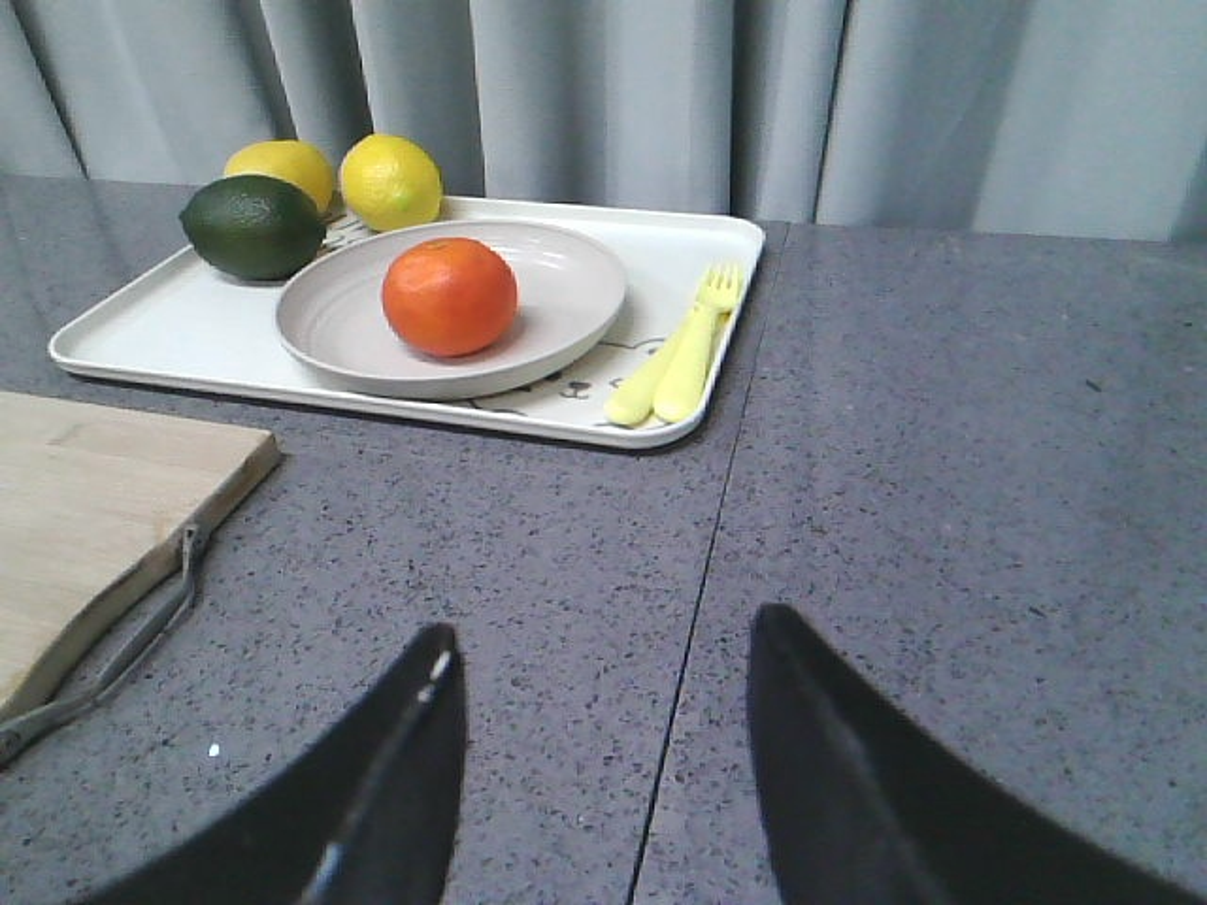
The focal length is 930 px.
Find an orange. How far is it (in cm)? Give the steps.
Location: (449, 296)
Edge pixels: (381, 296), (517, 296)
Span in pixels = 517 - 381 = 136 px
Actual span ~ 7.1 cm
Distance from the camera = focal length * actual span / span in pixels = 930 * 7.1 / 136 = 48.6 cm
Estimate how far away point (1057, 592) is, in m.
0.358
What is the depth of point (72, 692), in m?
0.335
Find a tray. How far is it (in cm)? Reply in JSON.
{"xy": [127, 338], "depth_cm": 55.4}
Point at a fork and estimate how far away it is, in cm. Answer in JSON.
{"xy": [681, 387], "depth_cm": 46.6}
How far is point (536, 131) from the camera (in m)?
0.687
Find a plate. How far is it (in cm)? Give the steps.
Location: (332, 329)
Edge pixels: (276, 320), (622, 300)
Span in pixels = sqrt((622 - 276)**2 + (320 - 300)**2) = 347 px
Actual span ~ 19.5 cm
Distance from the camera = focal length * actual span / span in pixels = 930 * 19.5 / 347 = 52.3 cm
